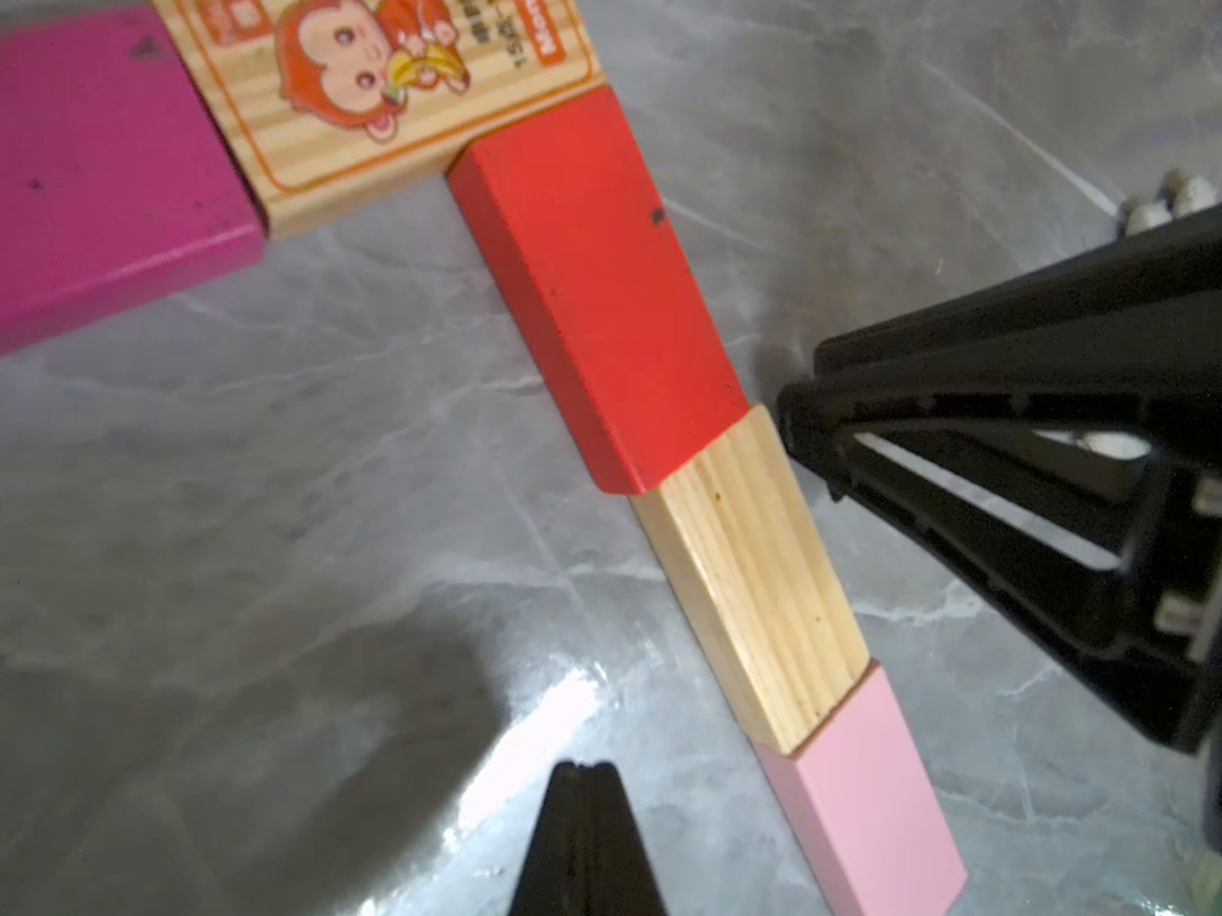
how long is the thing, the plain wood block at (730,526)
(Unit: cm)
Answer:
close to 5.9 cm
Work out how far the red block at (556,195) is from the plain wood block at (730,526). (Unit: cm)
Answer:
Estimated: 6.3 cm.
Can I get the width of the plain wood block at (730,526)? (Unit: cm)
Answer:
Somewhere near 3.1 cm.
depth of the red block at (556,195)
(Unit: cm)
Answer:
It's roughly 10.3 cm from the lens.
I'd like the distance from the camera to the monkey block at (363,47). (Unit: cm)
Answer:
That's 8.9 cm.
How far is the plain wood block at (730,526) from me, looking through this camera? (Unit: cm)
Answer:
It's 11.8 cm away.
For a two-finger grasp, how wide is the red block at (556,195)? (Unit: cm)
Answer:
Around 3.2 cm, I'd say.
